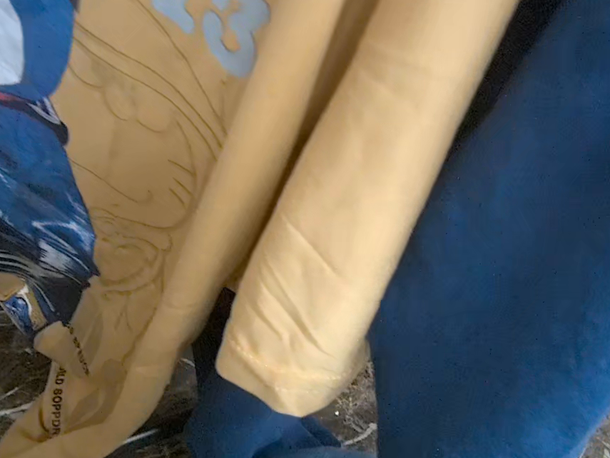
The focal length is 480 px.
Find out if pixel (13, 233) is farther than 0.5 m from the camera

no

If you measured from the camera, how much farther would pixel (1, 199) be than pixel (265, 202)?

around 0.129 m

Camera-to-pixel (198, 278) range?

around 0.184 m

I'd like to know the distance between pixel (1, 199) and pixel (13, 233).

around 0.023 m

What's the camera depth reading for pixel (592, 19)?

around 0.104 m

In this image, is pixel (384, 16) over 0.29 m away from the camera?

no

Tell me how far into the scene pixel (487, 258) sits, measured from the camera.

around 0.128 m

Estimate, in the real 3D scene, the distance from pixel (592, 19) to pixel (487, 258).

around 0.055 m

